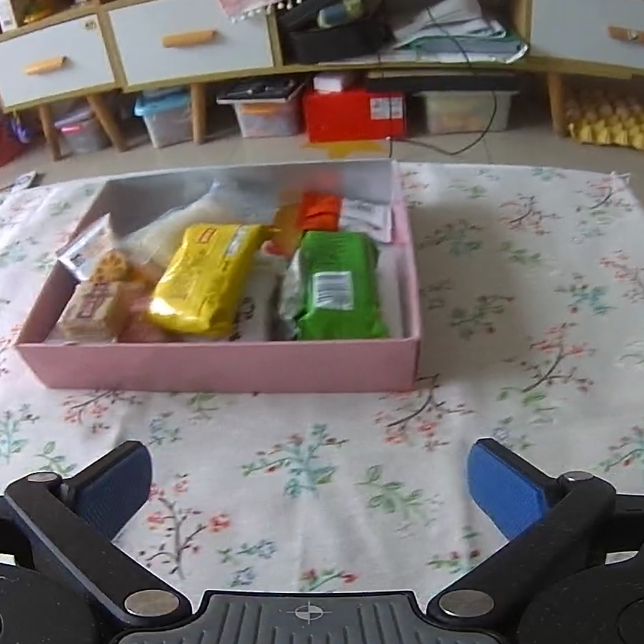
Q: Who's closer to the camera, the pink box or the floral cloth at pixel column 571, row 341?
A: The floral cloth is closest.
Q: Determine whether the green packet at pixel column 339, row 264 is narrower than 1.3 inches. Write 1 for yes and 0 for no.
A: 0
